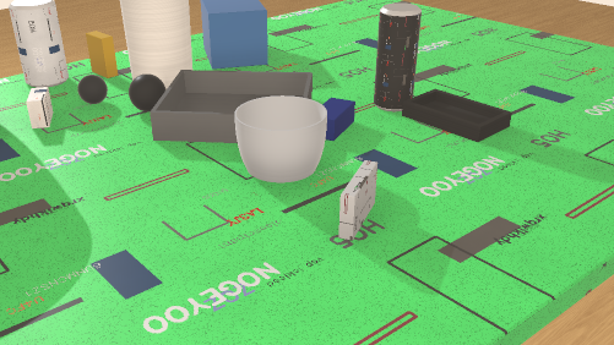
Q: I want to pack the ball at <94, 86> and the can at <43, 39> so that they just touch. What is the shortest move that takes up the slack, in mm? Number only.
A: 85
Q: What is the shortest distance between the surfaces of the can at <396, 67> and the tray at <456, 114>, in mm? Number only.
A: 5
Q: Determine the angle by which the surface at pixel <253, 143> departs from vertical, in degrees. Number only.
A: 3
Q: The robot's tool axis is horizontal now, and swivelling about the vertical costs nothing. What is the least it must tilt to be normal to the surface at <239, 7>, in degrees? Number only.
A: 88
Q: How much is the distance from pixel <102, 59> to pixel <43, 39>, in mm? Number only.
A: 93
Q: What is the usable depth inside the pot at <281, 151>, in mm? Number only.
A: 64
